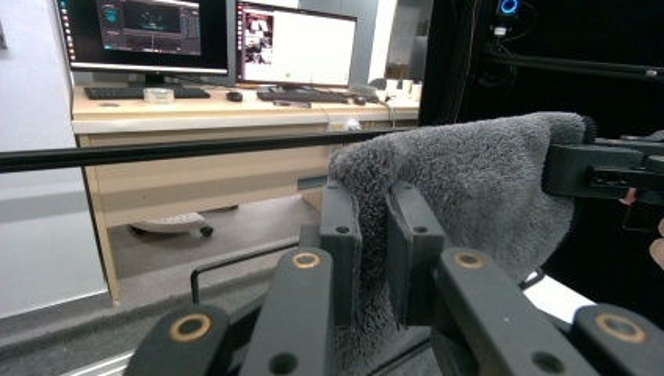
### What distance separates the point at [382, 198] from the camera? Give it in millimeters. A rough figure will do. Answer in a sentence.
The point at [382, 198] sits about 107 millimeters away.

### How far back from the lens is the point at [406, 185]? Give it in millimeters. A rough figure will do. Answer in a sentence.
The point at [406, 185] sits about 110 millimeters away.

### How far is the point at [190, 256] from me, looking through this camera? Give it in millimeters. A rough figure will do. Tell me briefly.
Close to 1641 millimeters.

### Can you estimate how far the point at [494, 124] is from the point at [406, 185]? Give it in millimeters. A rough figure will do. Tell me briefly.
~76 millimeters

